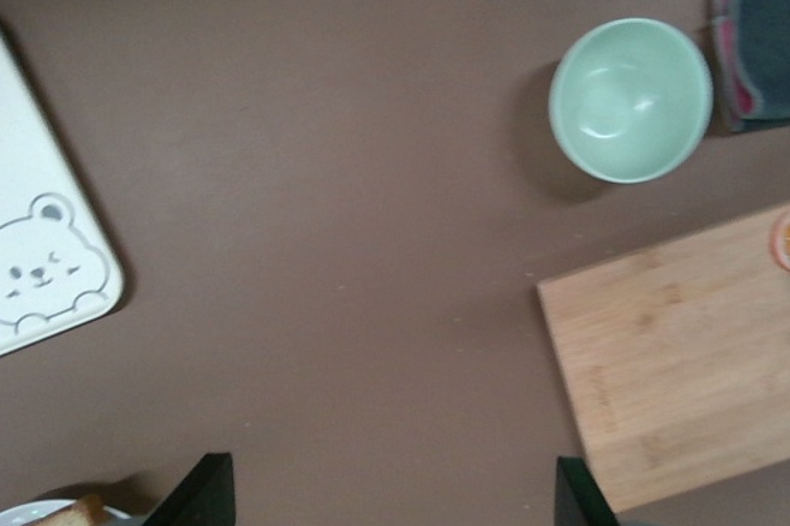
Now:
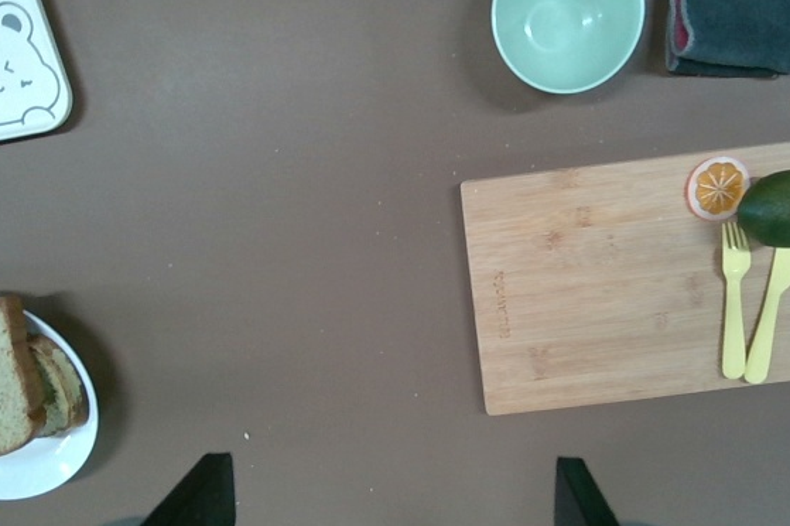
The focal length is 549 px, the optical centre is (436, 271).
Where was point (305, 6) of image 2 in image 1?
[349, 138]
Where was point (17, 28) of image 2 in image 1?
[58, 217]
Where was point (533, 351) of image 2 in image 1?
[644, 440]
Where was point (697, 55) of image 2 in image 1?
[765, 115]
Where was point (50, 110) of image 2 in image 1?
[101, 292]
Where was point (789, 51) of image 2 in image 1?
out of view
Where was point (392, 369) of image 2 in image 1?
[497, 486]
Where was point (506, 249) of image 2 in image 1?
[599, 342]
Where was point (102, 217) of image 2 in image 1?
[169, 388]
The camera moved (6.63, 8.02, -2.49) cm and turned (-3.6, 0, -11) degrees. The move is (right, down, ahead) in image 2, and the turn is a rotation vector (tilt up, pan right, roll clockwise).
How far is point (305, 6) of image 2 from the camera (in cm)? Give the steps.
Same point in image 1: (349, 138)
Lens distortion: small
Without the rotation = (349, 138) rotated by (3.6, 0, 11) degrees = (378, 87)
Shift in y = 87 - 6 = 81 px
Pixels from centre = 87 - 271 = -184 px
Depth = (focal length · move down - pixels from centre · move ahead) / shift = (549 · 8.02 - (-184) · (-2.49)) / 81 = (4402.98 - 458.16) / 81 = 3944.82 / 81 = 48.7 cm
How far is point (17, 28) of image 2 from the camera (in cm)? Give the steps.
Same point in image 1: (58, 217)
Lens distortion: small
Without the rotation = (58, 217) rotated by (3.6, 0, 11) degrees = (74, 110)
Shift in y = 110 - 28 = 82 px
Pixels from centre = 110 - 271 = -161 px
Depth = (focal length · move down - pixels from centre · move ahead) / shift = (549 · 8.02 - (-161) · (-2.49)) / 82 = (4402.98 - 400.89) / 82 = 4002.09 / 82 = 48.8 cm
